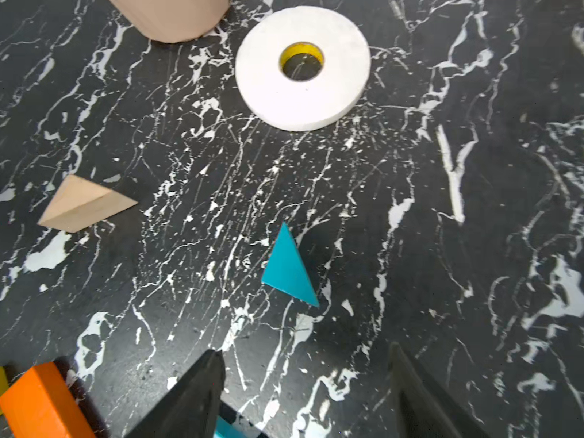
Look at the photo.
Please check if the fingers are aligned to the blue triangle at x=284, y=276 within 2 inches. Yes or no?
yes

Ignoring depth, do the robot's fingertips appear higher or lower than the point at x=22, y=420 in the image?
higher

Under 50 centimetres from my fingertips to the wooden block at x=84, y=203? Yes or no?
yes

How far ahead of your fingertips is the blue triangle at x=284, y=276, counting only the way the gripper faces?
2.6 inches

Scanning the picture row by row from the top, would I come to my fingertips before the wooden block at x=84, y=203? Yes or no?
no

